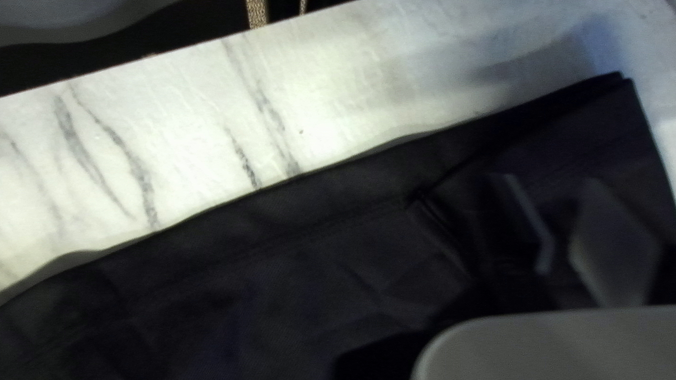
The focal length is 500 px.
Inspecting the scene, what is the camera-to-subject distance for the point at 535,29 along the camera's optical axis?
20.5cm

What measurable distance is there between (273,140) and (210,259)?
0.052 metres

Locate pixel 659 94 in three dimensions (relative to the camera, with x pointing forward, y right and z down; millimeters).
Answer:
(213, 139, -41)

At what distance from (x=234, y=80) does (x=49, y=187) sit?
0.079m

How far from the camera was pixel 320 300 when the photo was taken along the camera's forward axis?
196mm

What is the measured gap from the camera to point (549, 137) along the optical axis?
201mm

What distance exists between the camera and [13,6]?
17.9 cm

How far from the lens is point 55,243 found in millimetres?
189

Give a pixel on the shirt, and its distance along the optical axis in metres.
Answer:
(237, 325), 0.193 metres

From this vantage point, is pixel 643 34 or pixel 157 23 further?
pixel 643 34

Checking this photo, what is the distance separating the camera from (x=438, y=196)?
7.73 inches

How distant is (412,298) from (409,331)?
14 mm

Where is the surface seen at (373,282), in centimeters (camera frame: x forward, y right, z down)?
(19.8, 1.4, 3.7)

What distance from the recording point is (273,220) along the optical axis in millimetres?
192

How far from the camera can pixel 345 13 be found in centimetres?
19.6

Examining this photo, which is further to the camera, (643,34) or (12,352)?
(643,34)

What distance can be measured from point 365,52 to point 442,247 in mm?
83
